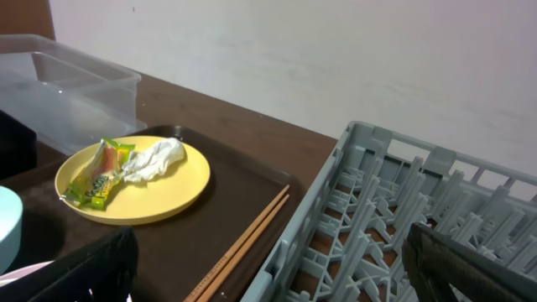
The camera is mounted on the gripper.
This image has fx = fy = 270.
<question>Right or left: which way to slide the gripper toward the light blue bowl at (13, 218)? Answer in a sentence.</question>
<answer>Horizontally, the light blue bowl at (13, 218) is offset from the gripper to the left.</answer>
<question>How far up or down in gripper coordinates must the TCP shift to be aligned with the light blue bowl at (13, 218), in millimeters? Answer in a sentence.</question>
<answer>The up/down offset of the light blue bowl at (13, 218) from the tool axis, in the tool frame, is 80mm down.</answer>
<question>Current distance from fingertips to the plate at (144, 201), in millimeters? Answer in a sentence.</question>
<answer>The plate at (144, 201) is located 283mm from the end effector's fingertips.</answer>
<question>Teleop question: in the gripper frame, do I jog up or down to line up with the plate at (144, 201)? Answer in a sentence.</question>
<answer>For pointing at the plate at (144, 201), the required vertical shift in the end effector's frame is down.</answer>
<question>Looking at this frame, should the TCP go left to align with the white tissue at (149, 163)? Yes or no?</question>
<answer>yes</answer>
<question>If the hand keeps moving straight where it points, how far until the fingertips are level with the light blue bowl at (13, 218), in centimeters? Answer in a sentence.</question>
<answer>Projected onto the approach axis, the distance from the fingertips to the light blue bowl at (13, 218) comes to 11.4cm.</answer>
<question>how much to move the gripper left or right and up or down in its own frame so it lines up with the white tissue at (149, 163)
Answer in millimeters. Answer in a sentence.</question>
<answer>The in-plane displacement from the gripper axis to the white tissue at (149, 163) amounts to 164mm left and 103mm down.</answer>
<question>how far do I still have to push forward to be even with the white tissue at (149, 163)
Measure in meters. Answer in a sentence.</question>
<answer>Along the tool axis, the white tissue at (149, 163) sits beyond the tool tip by 0.263m.</answer>
